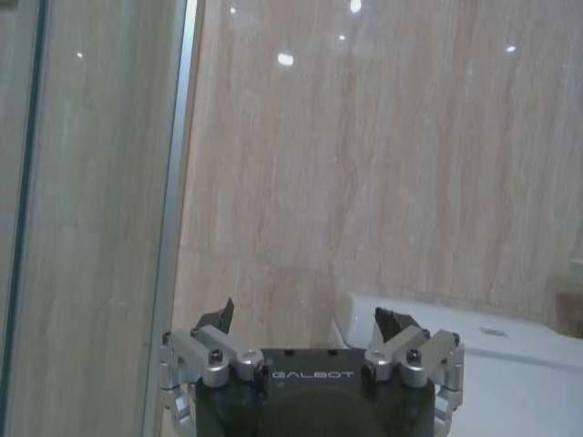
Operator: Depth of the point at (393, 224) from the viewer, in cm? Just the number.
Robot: 70.6
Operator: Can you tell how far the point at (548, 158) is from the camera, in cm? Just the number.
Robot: 72.9
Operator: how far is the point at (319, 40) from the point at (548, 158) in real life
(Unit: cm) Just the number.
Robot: 61.7
